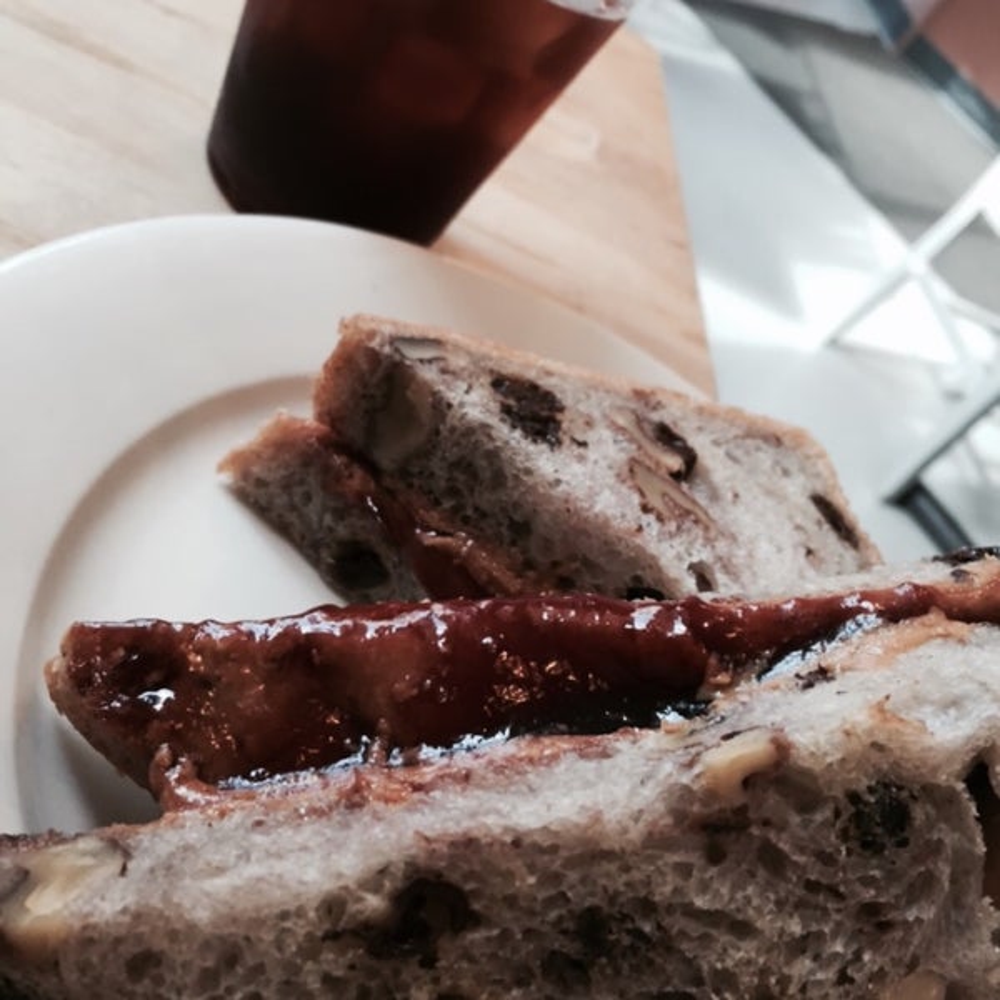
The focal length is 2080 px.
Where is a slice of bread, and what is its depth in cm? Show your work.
Position in the image: (554, 477)
Edge pixels: (264, 432), (874, 547)
Size in pixels = √((874 − 264)² + (547 − 432)²) = 621 px
Actual size ≈ 9.5 cm
Depth = focal length × actual size / size in pixels = 2080 × 9.5 / 621 = 31.8 cm
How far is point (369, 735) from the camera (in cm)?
26.4
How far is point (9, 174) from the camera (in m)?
0.32
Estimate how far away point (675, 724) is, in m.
0.26
